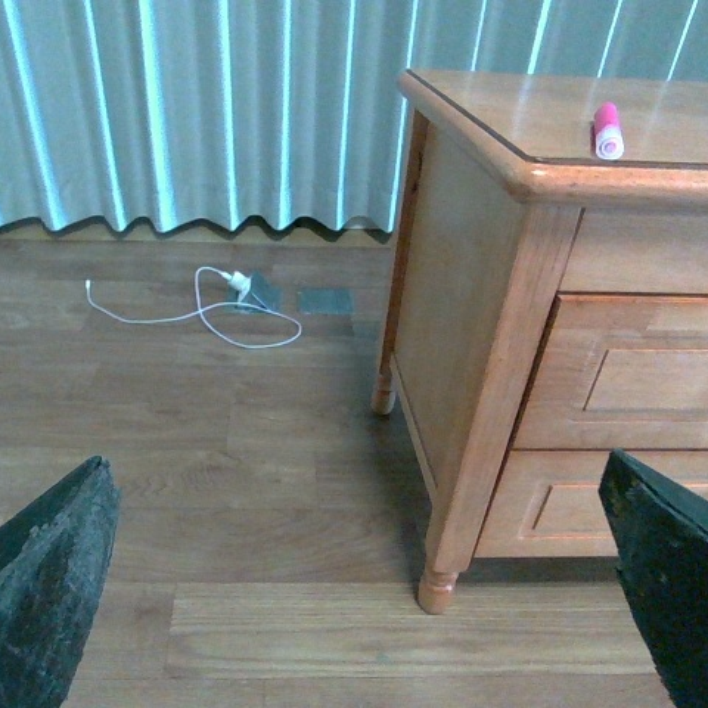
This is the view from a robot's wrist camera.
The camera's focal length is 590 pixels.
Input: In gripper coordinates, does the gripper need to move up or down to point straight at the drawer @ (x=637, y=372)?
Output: down
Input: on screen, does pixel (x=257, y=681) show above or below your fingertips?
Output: below
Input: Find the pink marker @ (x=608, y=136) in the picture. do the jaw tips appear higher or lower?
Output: lower
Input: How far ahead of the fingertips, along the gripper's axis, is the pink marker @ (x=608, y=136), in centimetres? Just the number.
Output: 31.6
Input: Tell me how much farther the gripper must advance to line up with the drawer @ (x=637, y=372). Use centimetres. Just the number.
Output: 31.2
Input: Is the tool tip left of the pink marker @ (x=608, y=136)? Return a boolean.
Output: true
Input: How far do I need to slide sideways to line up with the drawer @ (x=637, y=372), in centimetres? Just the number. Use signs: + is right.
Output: 25.9
